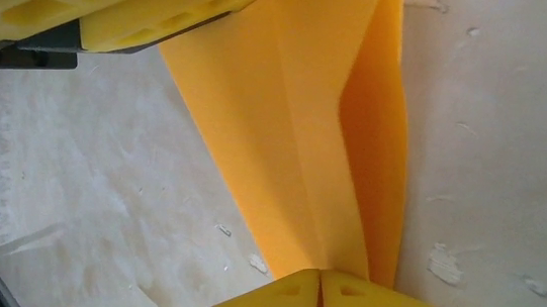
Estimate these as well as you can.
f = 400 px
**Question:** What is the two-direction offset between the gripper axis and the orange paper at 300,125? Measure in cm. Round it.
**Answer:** Left by 1 centimetre, up by 3 centimetres.

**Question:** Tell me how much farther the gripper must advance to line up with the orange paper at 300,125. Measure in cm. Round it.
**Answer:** 2 centimetres.

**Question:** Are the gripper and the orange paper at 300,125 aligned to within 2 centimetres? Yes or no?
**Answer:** No.

